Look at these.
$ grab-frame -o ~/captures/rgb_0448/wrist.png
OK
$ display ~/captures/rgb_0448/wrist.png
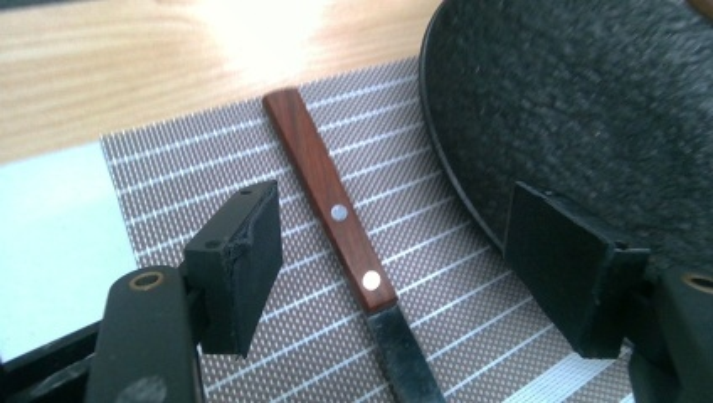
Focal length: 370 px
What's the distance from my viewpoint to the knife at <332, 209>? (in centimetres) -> 14 cm
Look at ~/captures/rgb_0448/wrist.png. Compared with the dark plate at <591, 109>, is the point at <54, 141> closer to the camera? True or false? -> true
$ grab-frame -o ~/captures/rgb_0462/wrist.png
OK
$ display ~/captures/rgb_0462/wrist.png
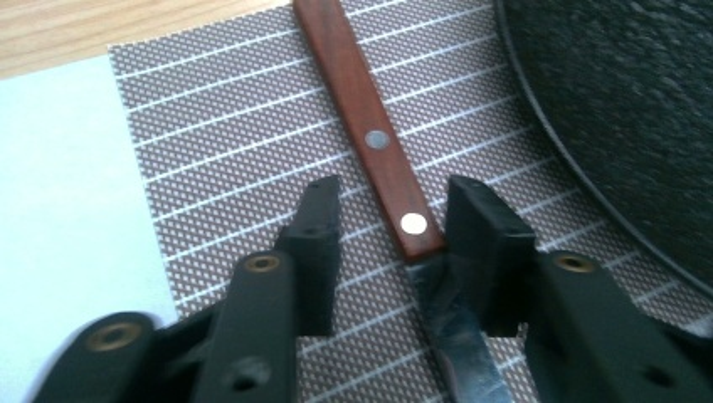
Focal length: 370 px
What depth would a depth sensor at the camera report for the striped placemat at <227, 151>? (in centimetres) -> 12 cm
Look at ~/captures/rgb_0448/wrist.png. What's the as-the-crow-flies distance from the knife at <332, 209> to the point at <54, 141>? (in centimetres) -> 13 cm
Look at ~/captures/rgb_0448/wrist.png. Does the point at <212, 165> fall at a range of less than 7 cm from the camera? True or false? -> false
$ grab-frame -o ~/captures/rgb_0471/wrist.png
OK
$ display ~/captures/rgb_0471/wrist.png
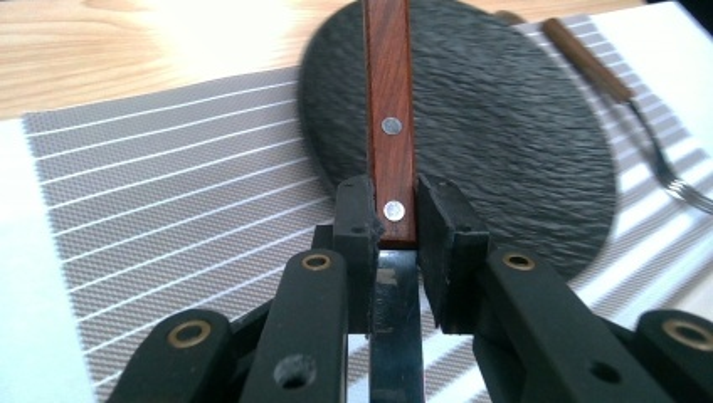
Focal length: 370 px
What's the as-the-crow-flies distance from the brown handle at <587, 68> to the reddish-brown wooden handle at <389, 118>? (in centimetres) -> 29 cm
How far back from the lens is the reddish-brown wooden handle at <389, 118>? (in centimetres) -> 10 cm
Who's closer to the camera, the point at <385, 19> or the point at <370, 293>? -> the point at <370, 293>
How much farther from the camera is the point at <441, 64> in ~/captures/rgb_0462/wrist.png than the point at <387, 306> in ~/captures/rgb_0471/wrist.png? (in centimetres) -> 4 cm
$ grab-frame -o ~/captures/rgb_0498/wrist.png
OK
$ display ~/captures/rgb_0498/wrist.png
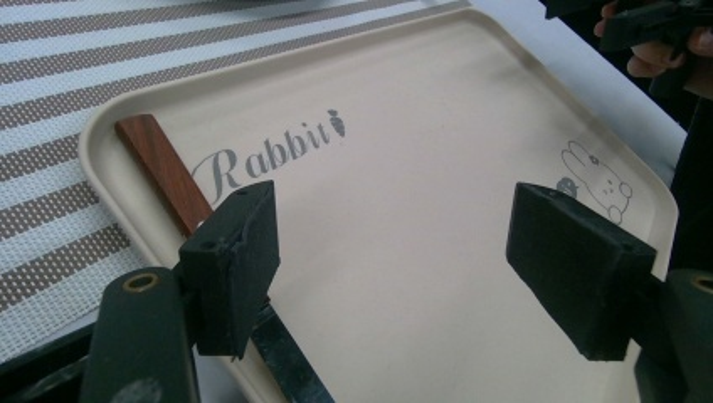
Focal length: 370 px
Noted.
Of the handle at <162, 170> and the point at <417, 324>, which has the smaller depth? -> the handle at <162, 170>
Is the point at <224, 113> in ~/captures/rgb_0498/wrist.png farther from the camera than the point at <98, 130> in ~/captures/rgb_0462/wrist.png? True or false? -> true
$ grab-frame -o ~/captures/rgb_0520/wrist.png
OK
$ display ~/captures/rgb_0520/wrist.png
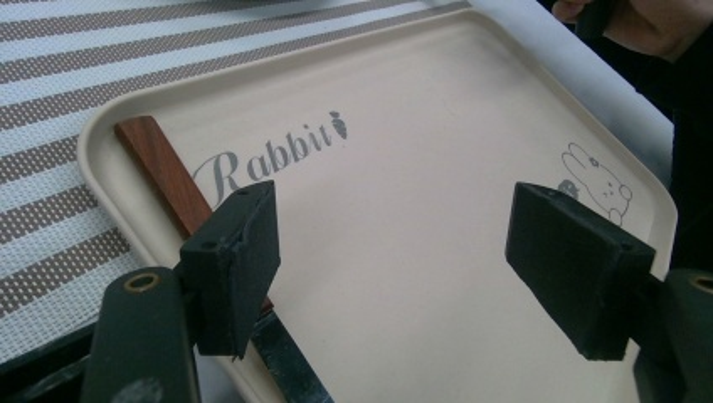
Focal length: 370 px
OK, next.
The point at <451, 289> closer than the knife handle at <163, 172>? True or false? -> false
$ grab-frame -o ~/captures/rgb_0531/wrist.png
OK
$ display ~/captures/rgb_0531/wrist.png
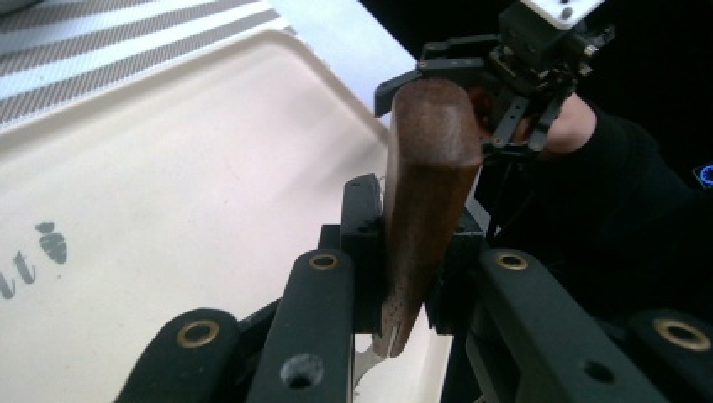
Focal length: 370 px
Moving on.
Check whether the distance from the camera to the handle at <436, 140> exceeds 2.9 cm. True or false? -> true
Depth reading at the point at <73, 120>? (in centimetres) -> 18 cm
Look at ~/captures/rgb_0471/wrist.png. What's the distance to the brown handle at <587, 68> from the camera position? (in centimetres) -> 30 cm
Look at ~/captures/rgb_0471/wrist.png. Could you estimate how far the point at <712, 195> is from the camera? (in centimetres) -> 29 cm
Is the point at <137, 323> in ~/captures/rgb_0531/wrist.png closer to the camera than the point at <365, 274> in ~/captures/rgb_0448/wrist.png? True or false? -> false
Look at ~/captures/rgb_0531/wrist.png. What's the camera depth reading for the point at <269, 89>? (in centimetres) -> 29 cm
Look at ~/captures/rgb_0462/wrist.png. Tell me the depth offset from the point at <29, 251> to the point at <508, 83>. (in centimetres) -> 3 cm
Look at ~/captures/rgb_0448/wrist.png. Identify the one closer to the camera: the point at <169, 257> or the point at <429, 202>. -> the point at <169, 257>
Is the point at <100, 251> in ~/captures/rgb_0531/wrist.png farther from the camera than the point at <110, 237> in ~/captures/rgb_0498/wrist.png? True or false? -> true
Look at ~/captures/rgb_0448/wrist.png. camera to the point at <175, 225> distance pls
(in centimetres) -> 13 cm
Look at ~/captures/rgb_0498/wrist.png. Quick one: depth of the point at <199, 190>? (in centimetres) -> 15 cm
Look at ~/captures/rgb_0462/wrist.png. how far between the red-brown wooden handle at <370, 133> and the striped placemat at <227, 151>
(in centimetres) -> 5 cm
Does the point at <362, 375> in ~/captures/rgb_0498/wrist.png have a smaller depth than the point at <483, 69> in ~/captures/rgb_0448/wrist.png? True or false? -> true
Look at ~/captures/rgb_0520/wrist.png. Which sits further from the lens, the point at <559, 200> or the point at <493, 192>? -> the point at <493, 192>
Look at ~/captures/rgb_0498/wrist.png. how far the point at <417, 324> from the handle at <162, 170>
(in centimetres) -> 13 cm
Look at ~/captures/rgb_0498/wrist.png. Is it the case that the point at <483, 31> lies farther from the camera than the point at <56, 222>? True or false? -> true
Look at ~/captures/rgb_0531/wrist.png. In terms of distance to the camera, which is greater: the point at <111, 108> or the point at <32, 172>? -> the point at <111, 108>
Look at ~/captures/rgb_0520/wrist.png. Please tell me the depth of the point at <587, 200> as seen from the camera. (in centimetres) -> 29 cm
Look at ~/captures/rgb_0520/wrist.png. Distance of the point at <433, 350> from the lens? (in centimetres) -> 17 cm
